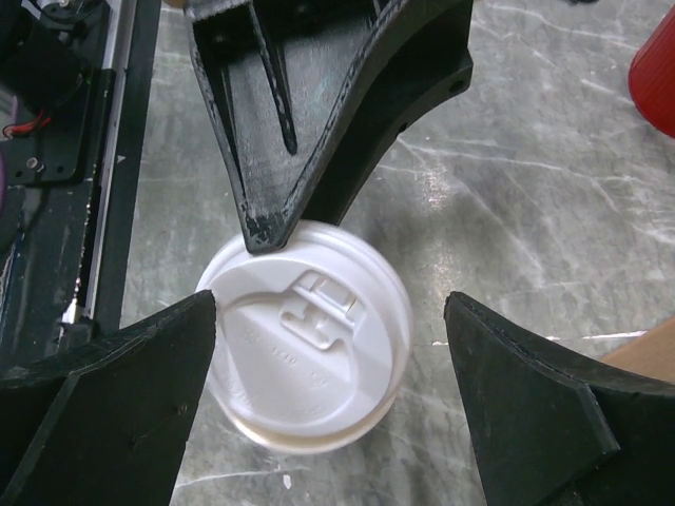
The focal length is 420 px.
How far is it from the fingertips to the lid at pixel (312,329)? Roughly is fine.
1 centimeter
